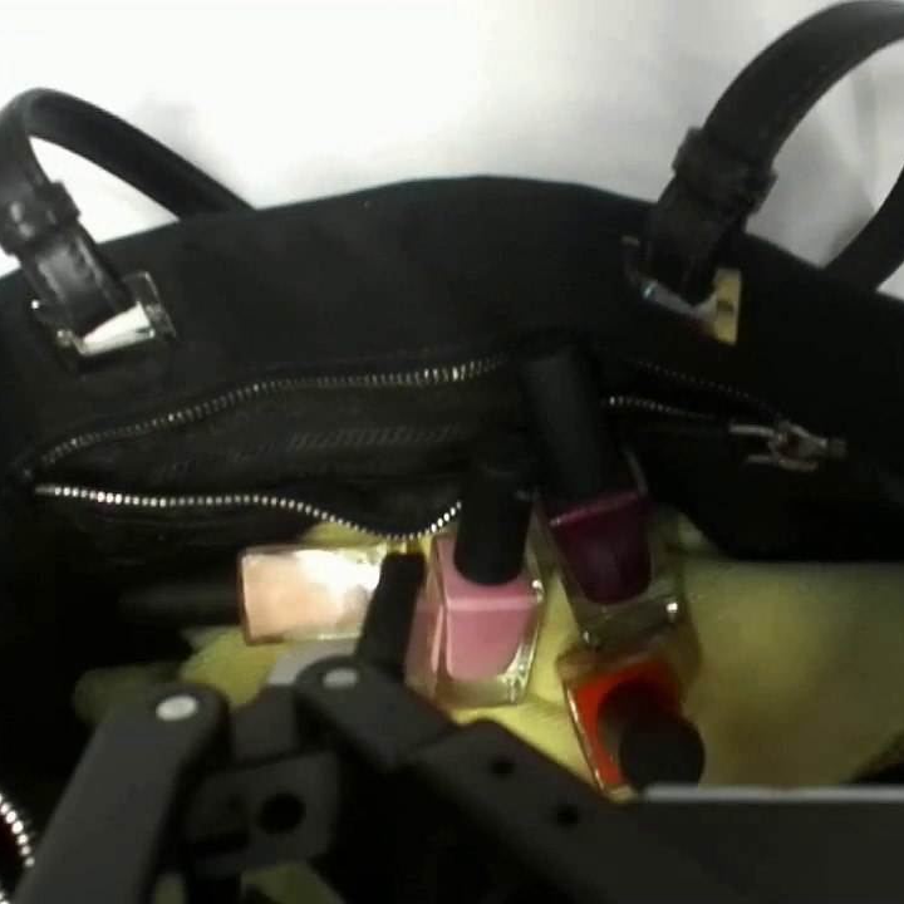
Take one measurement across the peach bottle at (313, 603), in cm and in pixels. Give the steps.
True span ~ 2.6 cm
Opposite edges: (312, 548), (314, 641)
Apparent span = sqrt((314 - 312)**2 + (641 - 548)**2) = 93 px
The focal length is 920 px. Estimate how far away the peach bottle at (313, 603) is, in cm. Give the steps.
Distance from the camera = focal length * true span / apparent span = 920 * 2.6 / 93 = 25.7 cm
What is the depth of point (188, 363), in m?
0.216
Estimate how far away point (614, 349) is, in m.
0.209
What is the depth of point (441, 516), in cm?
23.7
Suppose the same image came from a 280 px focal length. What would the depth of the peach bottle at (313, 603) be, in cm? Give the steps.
Distance from the camera = focal length * true span / apparent span = 280 * 2.6 / 93 = 7.8 cm
